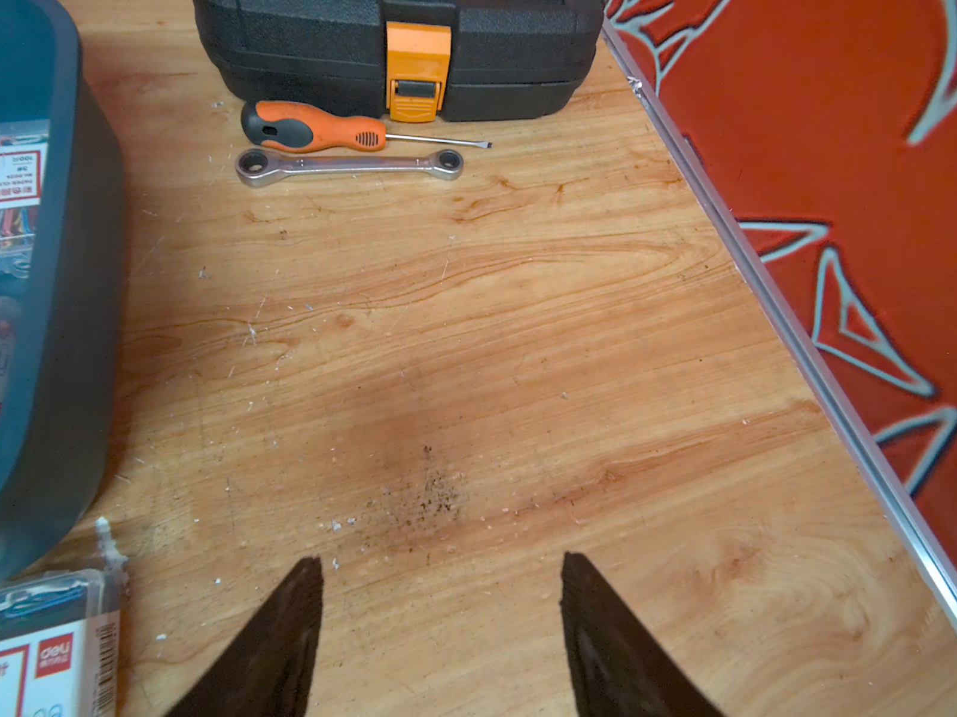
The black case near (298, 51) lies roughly 25.8 cm from the fingertips.
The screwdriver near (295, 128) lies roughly 24.2 cm from the fingertips.
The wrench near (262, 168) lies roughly 23.7 cm from the fingertips.
